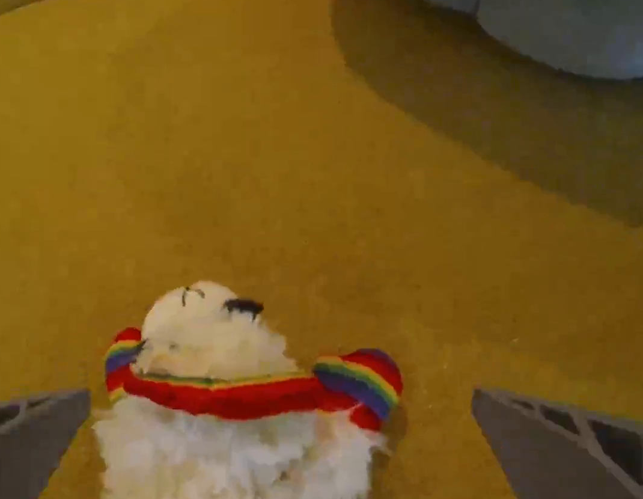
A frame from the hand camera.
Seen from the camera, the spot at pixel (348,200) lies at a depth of 299 mm.
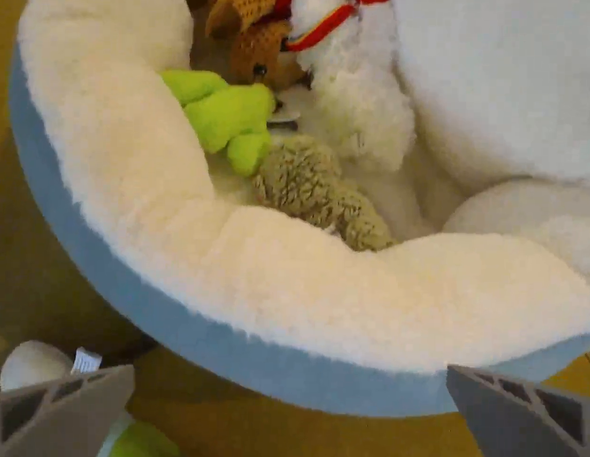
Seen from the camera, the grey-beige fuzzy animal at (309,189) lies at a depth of 341 mm.
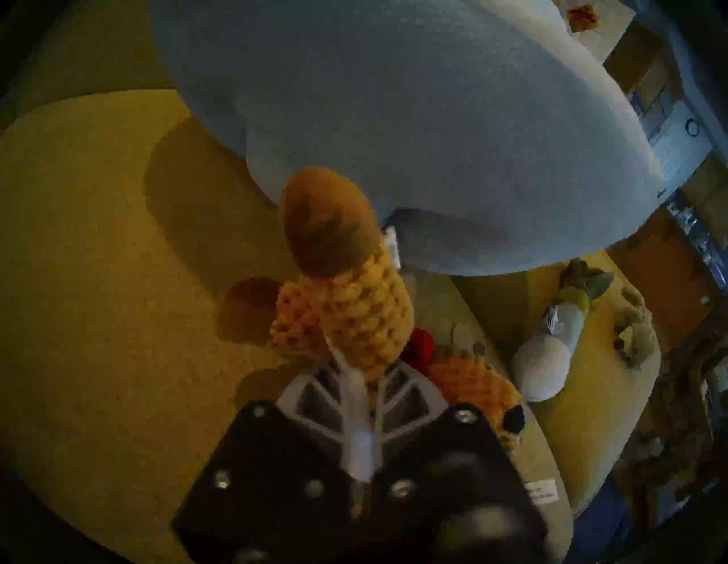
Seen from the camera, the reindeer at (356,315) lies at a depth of 88 mm.
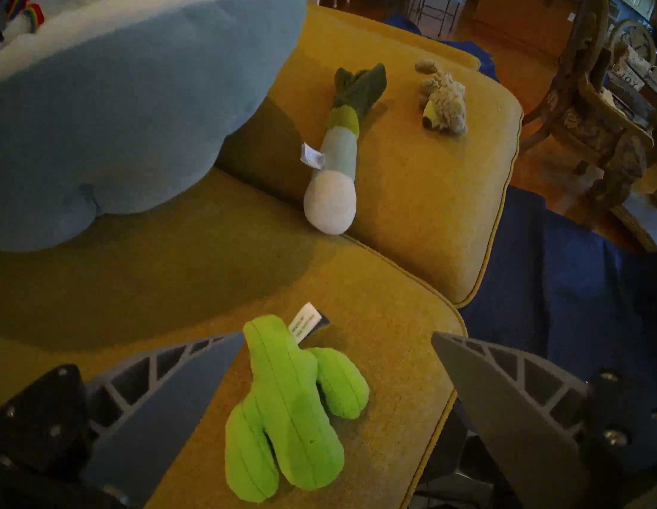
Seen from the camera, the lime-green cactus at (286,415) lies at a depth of 153 mm.
